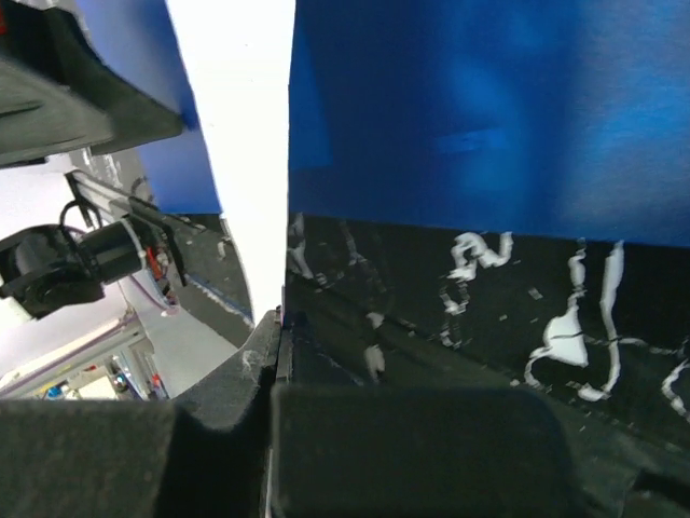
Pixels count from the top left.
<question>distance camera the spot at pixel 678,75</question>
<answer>10.9 cm</answer>
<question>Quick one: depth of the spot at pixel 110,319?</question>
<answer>83.6 cm</answer>
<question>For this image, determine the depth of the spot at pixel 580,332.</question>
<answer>15.7 cm</answer>
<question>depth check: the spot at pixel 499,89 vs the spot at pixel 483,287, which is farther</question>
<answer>the spot at pixel 483,287</answer>
